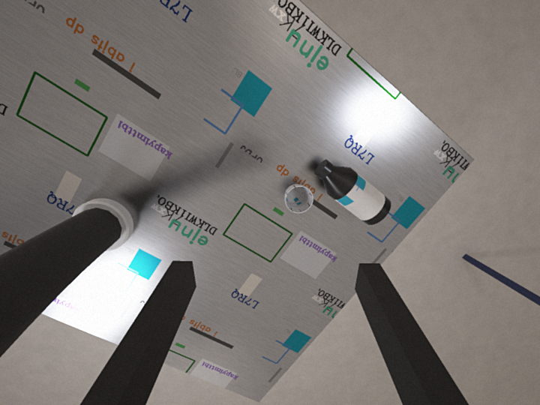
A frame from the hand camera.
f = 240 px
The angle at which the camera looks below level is 72 deg.
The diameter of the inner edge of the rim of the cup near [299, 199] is 4.4 cm.
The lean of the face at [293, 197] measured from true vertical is 89 deg.
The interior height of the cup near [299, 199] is 3.6 cm.
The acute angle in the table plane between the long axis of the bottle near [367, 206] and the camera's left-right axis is 37 deg.
